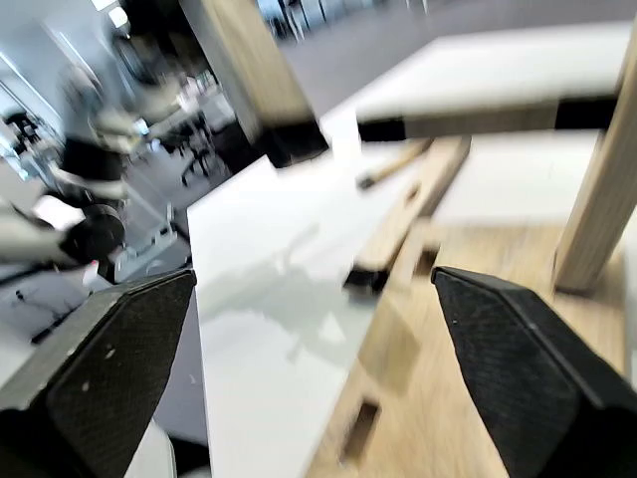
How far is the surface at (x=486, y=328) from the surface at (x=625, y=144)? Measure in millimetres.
101 millimetres

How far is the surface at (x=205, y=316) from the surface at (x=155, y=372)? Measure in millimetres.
344 millimetres

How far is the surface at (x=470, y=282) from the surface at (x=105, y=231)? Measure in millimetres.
388 millimetres

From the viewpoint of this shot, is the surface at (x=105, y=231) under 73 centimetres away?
Yes

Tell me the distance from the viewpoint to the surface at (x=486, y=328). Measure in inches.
2.8 inches

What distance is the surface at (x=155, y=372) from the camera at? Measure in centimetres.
7.6 centimetres

